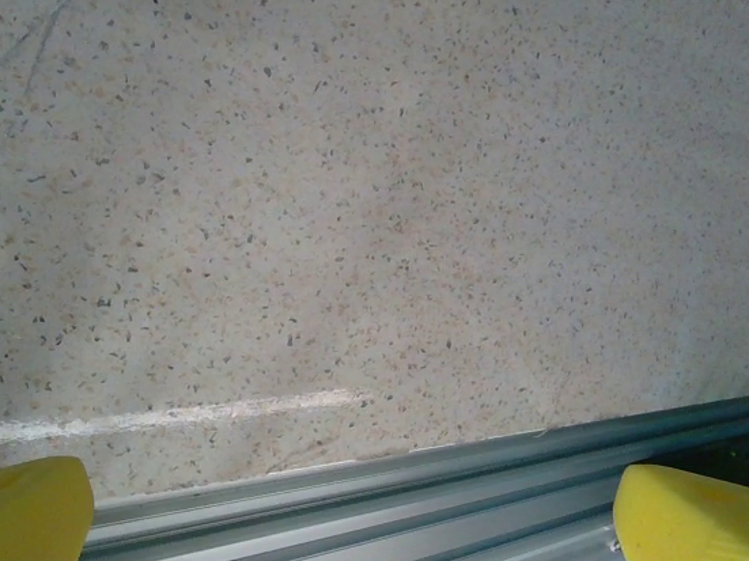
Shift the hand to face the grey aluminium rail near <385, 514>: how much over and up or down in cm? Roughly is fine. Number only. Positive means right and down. 2, 18
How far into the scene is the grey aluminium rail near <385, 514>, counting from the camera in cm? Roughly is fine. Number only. 31
